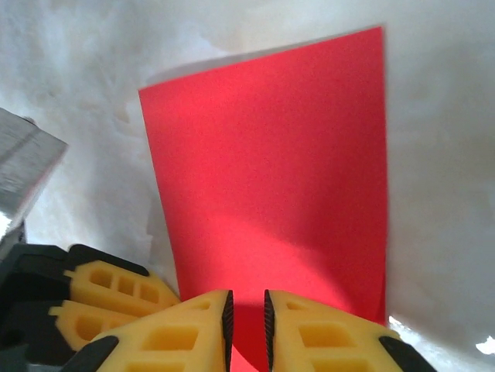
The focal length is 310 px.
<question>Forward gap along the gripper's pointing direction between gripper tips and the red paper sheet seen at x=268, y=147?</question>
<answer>0.032 m.</answer>
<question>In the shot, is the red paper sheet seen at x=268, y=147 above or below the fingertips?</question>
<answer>Above.</answer>
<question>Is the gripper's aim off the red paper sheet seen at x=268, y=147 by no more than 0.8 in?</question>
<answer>No.</answer>
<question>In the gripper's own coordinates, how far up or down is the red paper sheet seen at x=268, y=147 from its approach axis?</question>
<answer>Up: 0.040 m.</answer>
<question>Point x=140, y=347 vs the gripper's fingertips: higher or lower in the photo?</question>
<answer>Lower.</answer>
